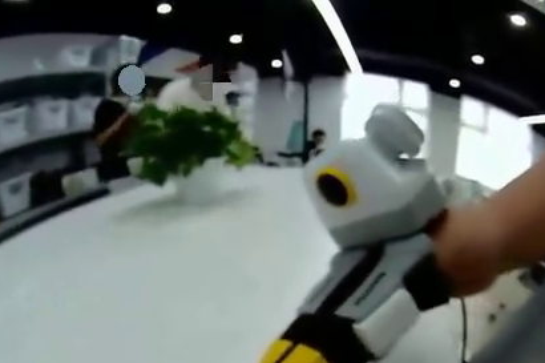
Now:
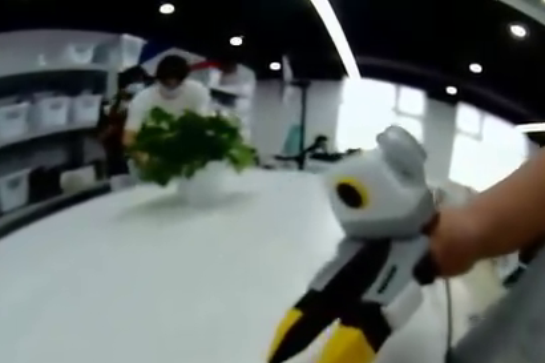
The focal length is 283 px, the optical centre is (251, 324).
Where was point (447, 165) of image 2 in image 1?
[453, 159]
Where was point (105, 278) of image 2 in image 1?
[94, 285]
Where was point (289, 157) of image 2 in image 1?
[292, 154]
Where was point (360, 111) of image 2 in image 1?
[364, 106]
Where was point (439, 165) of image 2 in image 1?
[445, 159]
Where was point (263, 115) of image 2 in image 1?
[266, 112]
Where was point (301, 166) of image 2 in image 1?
[304, 163]
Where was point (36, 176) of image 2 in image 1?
[38, 180]
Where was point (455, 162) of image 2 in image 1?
[461, 156]
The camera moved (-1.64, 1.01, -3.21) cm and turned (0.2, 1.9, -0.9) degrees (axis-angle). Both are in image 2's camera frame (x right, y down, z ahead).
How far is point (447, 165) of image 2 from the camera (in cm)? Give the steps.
Match in image 1: (453, 159)
Lens distortion: too large to triangulate
Depth by eye ≈ 336.7 cm
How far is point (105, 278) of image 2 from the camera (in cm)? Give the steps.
Match in image 1: (94, 285)
Lens distortion: too large to triangulate
Depth by eye ≈ 38.4 cm
